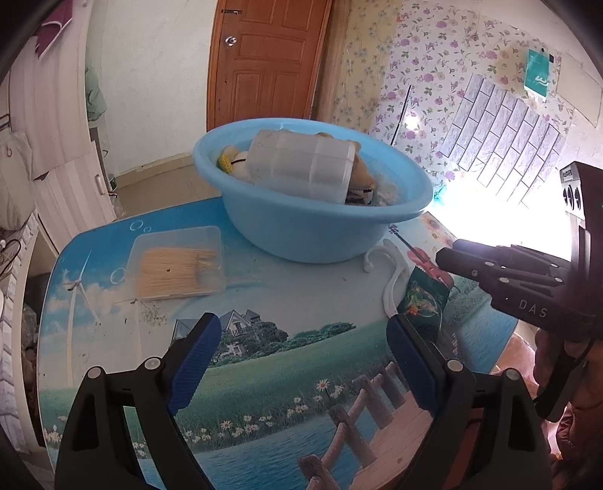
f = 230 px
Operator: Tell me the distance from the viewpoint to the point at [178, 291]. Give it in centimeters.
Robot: 17
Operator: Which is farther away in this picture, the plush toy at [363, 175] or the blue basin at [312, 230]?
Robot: plush toy
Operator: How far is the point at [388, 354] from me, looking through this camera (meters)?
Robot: 0.17
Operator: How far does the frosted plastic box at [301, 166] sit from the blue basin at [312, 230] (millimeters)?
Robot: 59
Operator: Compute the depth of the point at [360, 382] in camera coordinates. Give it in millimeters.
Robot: 151
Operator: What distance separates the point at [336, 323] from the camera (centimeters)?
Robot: 19
